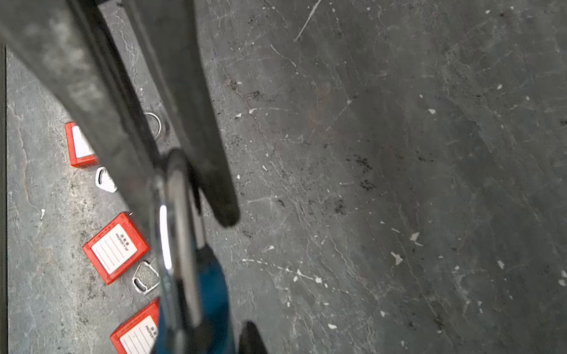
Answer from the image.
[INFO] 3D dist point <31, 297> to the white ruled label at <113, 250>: 90 mm
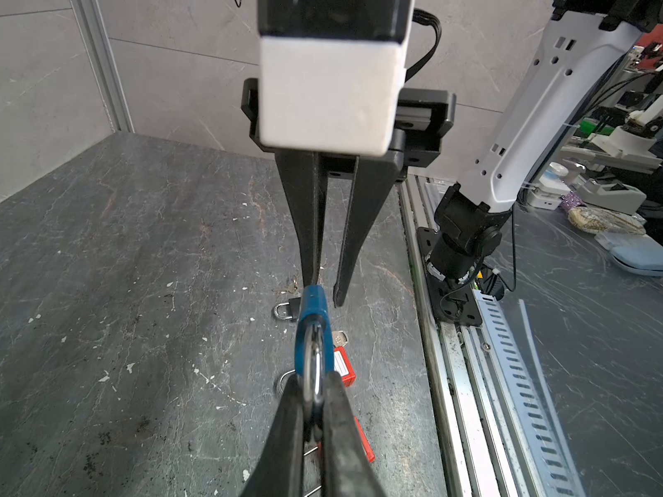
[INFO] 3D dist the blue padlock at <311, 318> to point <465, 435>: 327 mm
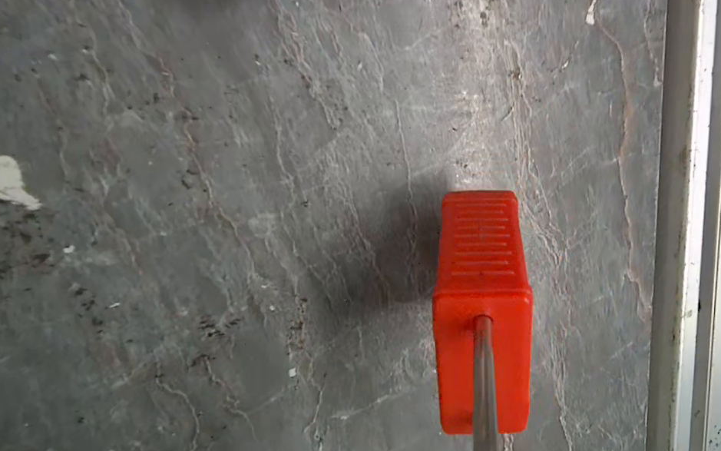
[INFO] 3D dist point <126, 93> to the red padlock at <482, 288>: 97 mm
